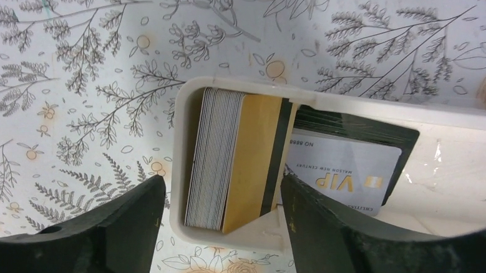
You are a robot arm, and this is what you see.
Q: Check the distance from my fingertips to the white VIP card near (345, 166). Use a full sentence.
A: The Euclidean distance from the gripper fingertips to the white VIP card near (345, 166) is 3.6 inches.
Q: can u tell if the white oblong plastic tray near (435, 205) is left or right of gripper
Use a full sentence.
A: To center on the white oblong plastic tray near (435, 205), the arm must translate right.
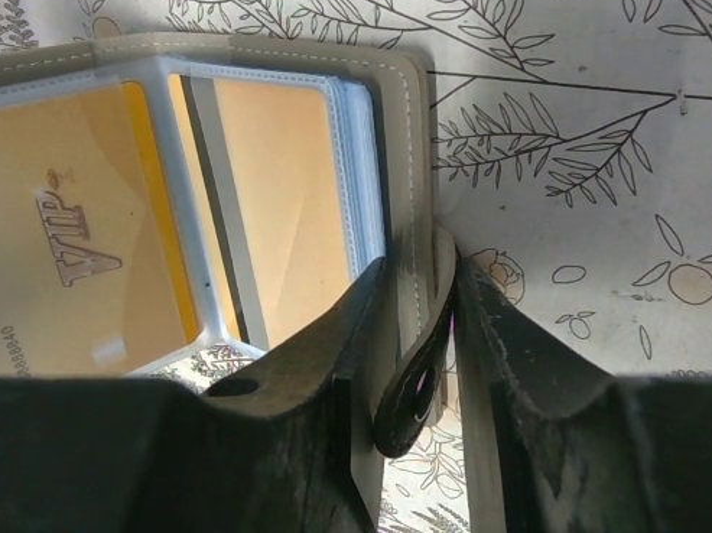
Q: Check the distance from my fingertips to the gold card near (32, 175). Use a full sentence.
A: The Euclidean distance from the gripper fingertips to the gold card near (32, 175) is 3.9 inches.
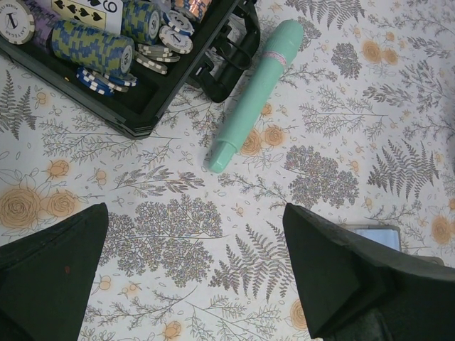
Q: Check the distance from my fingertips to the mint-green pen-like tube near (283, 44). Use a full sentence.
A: The Euclidean distance from the gripper fingertips to the mint-green pen-like tube near (283, 44) is 13.2 inches.
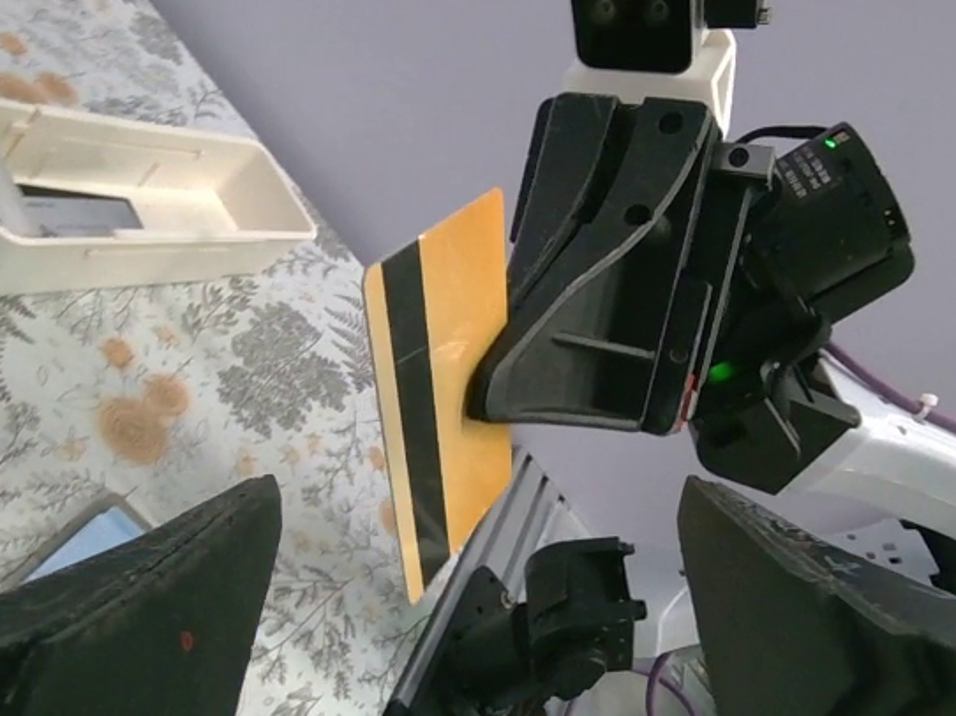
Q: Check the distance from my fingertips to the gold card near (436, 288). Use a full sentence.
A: The Euclidean distance from the gripper fingertips to the gold card near (436, 288) is 1.8 inches.
